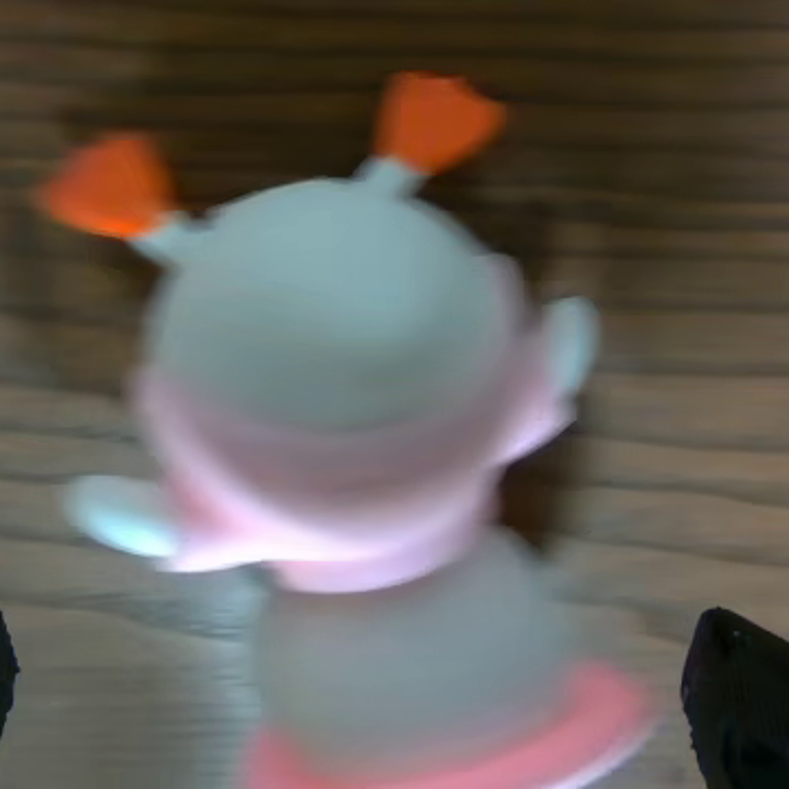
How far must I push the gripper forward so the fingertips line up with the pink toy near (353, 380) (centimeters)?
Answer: 1.4 cm
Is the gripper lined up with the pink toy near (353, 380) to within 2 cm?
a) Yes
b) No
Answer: b
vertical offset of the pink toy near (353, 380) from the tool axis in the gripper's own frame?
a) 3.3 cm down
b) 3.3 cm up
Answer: b
